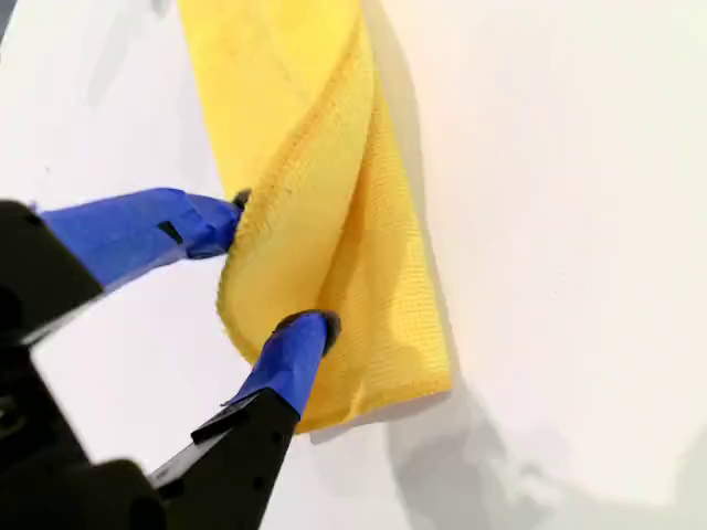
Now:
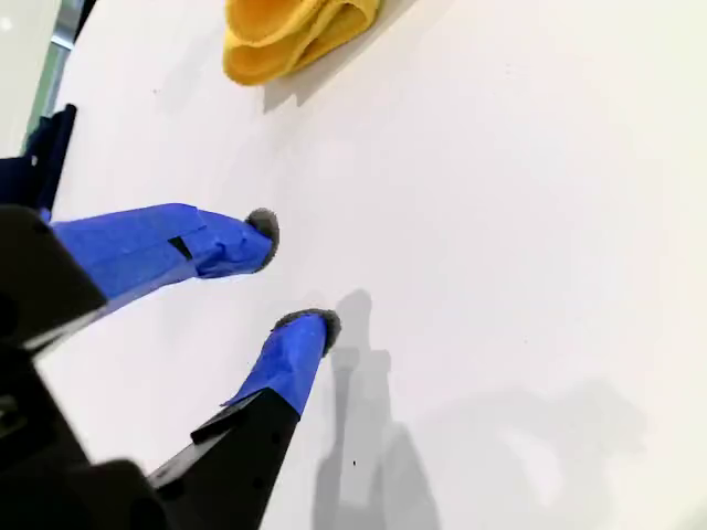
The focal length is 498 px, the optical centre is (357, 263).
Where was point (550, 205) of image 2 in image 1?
[606, 358]
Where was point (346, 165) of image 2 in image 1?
hidden
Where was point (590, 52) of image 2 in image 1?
[588, 215]
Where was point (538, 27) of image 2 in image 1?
[527, 194]
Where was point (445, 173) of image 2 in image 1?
[485, 333]
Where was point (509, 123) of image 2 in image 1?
[533, 282]
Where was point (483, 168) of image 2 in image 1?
[522, 325]
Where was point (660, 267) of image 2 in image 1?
out of view
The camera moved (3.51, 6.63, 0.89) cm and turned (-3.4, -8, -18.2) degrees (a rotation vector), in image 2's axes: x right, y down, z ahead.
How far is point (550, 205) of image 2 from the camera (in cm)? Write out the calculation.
In image 1: (606, 358)
Lens distortion: small
With the camera's turn undone = (606, 358) rotated by (3.4, 8, 18.2) degrees = (652, 423)
Shift in y = 423 - 205 = 218 px
Pixels from centre = 423 - 263 = 160 px
Depth = (focal length · move down - pixels from centre · move ahead) / shift = (498 · 6.63 - 160 · 0.89) / 218 = (3301.74 - 142.4) / 218 = 3159.34 / 218 = 14.5 cm
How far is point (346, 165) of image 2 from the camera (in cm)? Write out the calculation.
In image 1: hidden, so can't triangulate
Depth ≈ 22.1 cm
